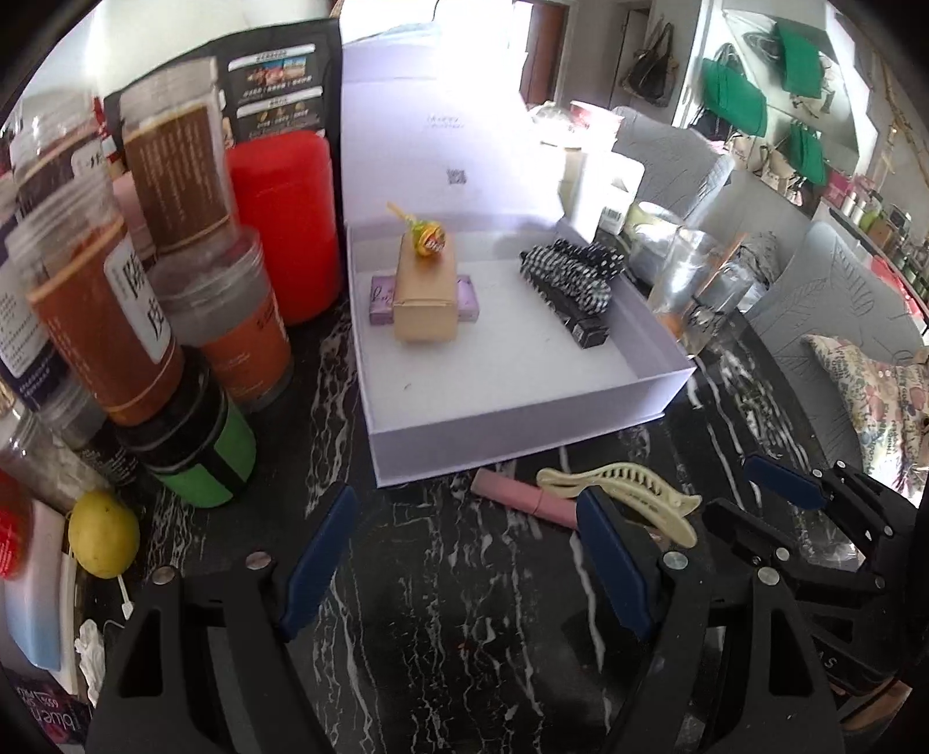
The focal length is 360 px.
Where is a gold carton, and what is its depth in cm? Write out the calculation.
Position in the image: (424, 296)
Edges: (395, 287), (456, 287)
Size in the image = 456 - 395 = 61 px
Actual size ≈ 4.1 cm
Depth = focal length × actual size / size in the image = 360 × 4.1 / 61 = 24.2 cm
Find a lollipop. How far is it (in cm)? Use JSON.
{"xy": [429, 240], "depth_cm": 23.9}
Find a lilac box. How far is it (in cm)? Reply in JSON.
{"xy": [522, 417], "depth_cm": 18.8}
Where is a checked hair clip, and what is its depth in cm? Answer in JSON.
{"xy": [572, 272], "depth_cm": 28.4}
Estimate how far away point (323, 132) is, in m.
0.262
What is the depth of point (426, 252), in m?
0.249
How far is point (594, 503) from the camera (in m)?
0.101
